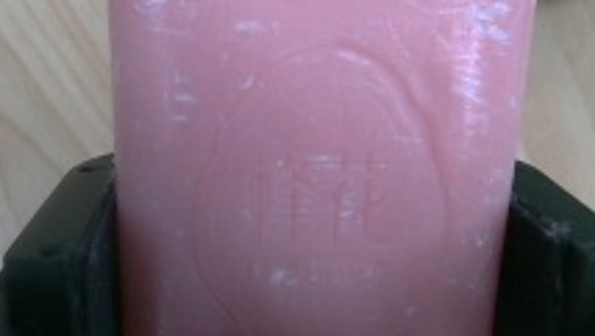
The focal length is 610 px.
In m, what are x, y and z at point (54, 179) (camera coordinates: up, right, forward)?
(-0.003, -0.056, 0.135)

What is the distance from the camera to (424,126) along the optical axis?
0.066 meters

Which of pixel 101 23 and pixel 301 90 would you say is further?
pixel 101 23

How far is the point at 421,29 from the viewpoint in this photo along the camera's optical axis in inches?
2.53

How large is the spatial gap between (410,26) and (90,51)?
0.091 m

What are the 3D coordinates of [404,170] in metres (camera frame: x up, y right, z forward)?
(0.000, 0.012, 0.067)

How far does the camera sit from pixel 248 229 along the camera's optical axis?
6.8 centimetres

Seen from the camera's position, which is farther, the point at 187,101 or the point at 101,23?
the point at 101,23

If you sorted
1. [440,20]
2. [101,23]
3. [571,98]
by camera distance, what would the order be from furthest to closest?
[571,98]
[101,23]
[440,20]

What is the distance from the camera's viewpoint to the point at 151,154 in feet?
0.218

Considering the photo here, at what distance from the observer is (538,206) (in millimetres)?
75

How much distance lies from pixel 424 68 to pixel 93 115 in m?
0.092

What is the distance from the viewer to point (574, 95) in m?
0.154

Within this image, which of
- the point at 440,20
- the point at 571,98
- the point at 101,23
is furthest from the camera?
the point at 571,98

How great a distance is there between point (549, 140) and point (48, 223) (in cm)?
12.6

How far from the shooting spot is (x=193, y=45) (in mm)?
63

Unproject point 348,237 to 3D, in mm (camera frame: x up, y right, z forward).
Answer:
(-8, 6, 69)

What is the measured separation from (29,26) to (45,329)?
0.294 feet

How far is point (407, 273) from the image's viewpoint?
70 millimetres

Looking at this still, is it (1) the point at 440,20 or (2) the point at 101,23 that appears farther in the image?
(2) the point at 101,23

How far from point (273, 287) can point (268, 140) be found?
17 millimetres

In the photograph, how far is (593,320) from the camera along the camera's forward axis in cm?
6.8
